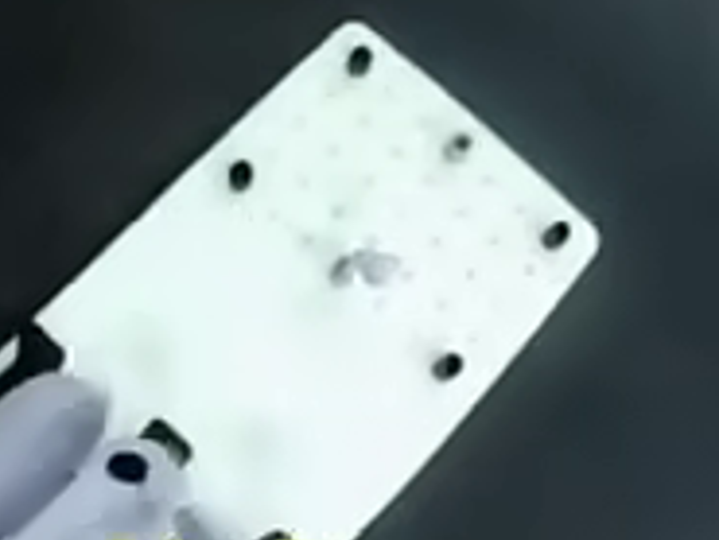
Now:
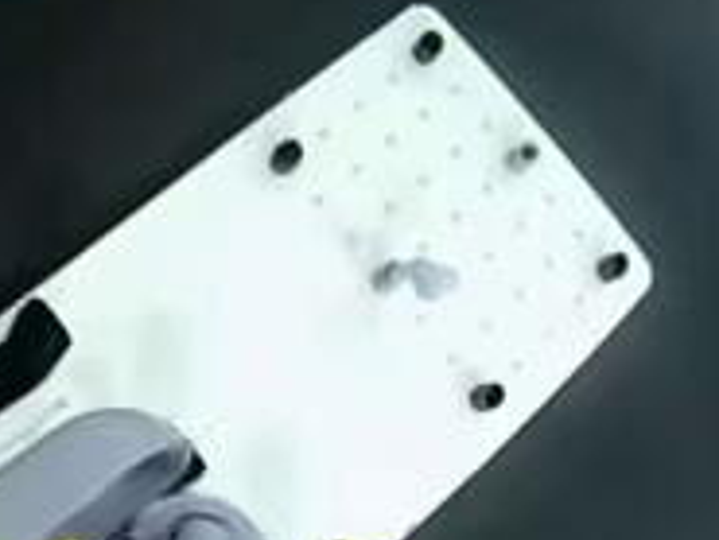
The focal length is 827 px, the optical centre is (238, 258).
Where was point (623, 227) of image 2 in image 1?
[564, 198]
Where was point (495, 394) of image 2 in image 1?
[454, 364]
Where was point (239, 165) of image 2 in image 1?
[199, 188]
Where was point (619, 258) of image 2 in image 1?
[562, 227]
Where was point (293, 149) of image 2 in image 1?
[245, 169]
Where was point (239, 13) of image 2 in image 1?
[188, 53]
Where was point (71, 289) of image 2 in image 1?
[64, 313]
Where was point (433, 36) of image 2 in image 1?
[363, 50]
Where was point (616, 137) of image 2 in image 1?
[548, 117]
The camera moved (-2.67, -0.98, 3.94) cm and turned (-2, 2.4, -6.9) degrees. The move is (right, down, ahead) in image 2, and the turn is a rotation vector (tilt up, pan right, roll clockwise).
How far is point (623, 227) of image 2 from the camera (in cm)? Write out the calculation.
Same point in image 1: (564, 198)
Lens distortion: too large to triangulate
Depth by eye ≈ 33.0 cm
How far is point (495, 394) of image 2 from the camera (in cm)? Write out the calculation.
Same point in image 1: (454, 364)
Lens distortion: too large to triangulate
Depth by eye ≈ 29.8 cm
